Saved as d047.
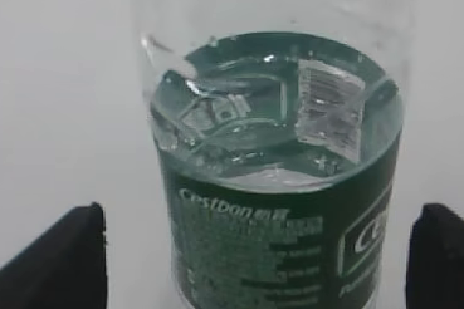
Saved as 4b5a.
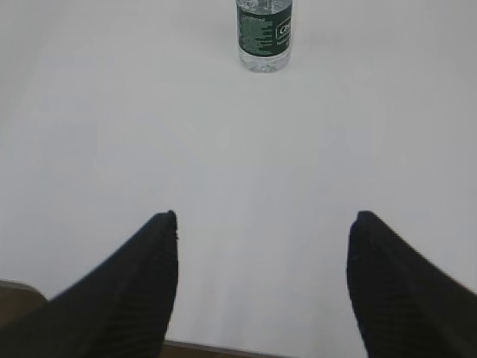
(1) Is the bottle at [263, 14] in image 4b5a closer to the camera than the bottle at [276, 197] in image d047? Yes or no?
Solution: no
